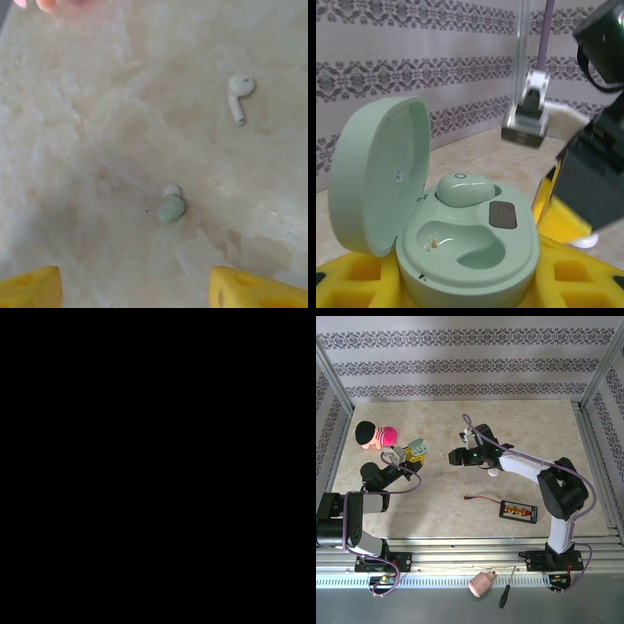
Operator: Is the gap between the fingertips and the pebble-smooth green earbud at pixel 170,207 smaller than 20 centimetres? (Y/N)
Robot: Y.
